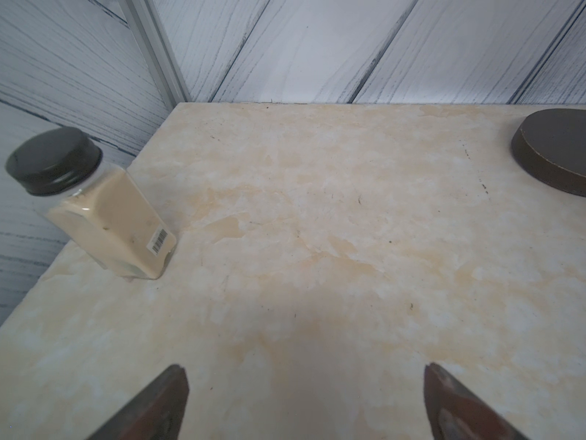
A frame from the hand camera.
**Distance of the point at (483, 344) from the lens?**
Around 6.4 in.

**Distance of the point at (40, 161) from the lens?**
Around 5.7 in.

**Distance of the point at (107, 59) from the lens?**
Around 13.1 in.

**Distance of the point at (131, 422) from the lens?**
Around 2.4 in.

